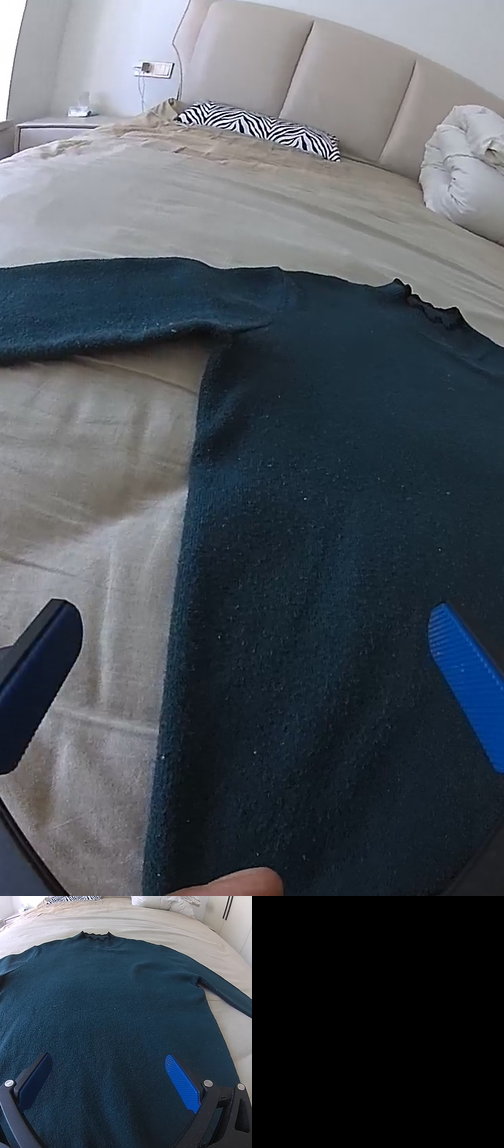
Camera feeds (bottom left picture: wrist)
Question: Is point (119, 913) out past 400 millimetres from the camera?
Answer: yes

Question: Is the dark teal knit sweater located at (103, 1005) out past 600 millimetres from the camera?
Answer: no

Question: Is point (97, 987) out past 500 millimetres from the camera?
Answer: no

